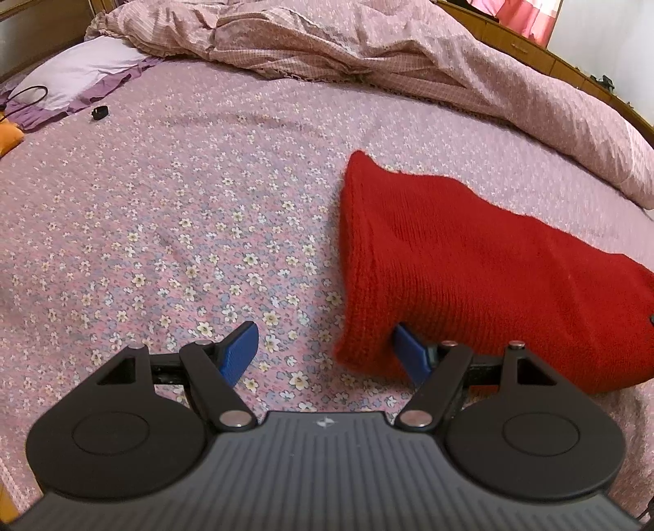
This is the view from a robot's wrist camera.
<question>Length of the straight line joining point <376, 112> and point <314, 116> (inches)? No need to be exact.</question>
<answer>Taking depth into account, point <376, 112> and point <314, 116> are 4in apart.</answer>
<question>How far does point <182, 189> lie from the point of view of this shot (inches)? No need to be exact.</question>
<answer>The depth of point <182, 189> is 11in.</answer>
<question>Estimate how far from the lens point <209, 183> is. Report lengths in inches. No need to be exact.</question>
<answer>The range from the camera to point <209, 183> is 11in.</answer>
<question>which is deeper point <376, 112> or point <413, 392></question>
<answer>In terms of distance to the camera, between point <376, 112> and point <413, 392> the larger belongs to point <376, 112>.</answer>
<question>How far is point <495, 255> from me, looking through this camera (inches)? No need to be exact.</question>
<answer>The camera depth at point <495, 255> is 8in.</answer>
